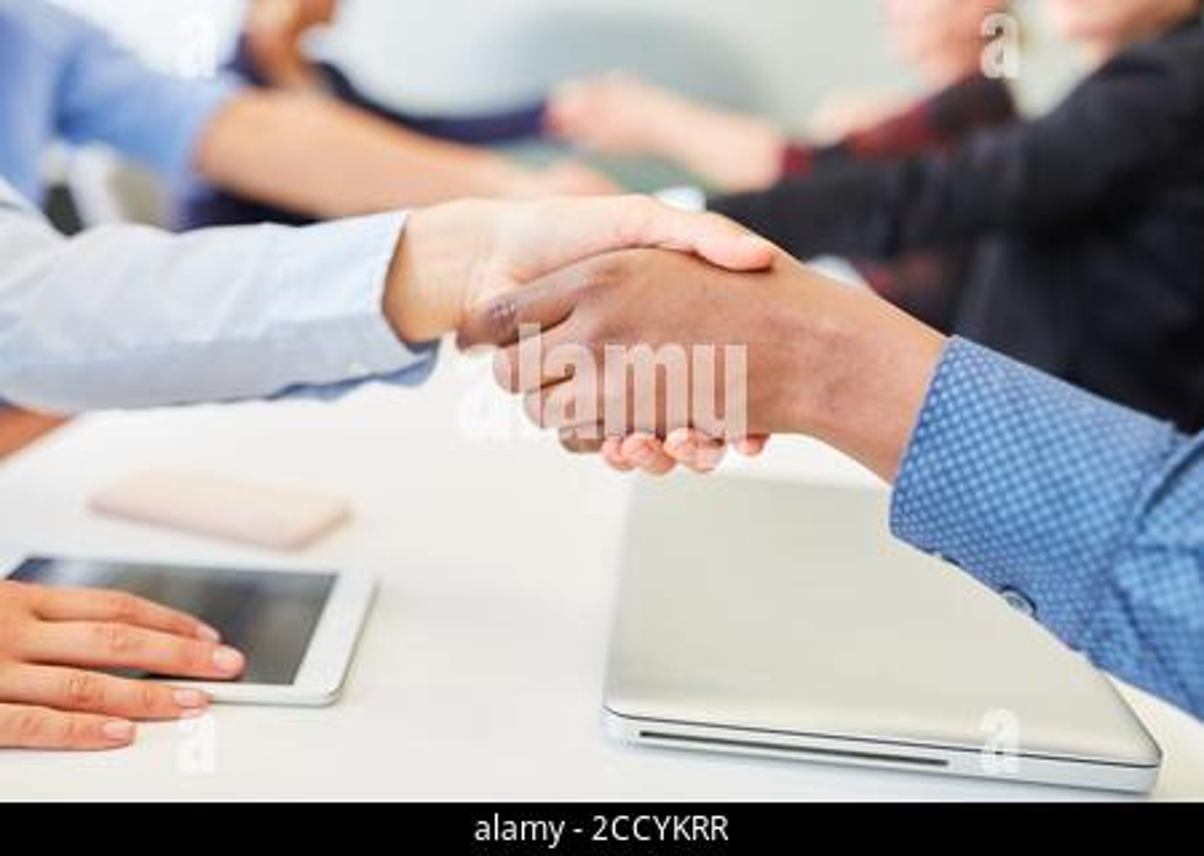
Q1. Is the point at (x=1044, y=437) more than 370 millimetres from where the picture was taken?
a. No b. Yes
A1. b

Q2. What's the distance to the silver laptop at pixel (x=846, y=646) from the camera position?
a. 793 millimetres b. 487 millimetres
A2. a

Q3. In terms of depth, which comes first from the camera: the point at (x=977, y=426) or the point at (x=309, y=287)?
a. the point at (x=977, y=426) b. the point at (x=309, y=287)
A3. a

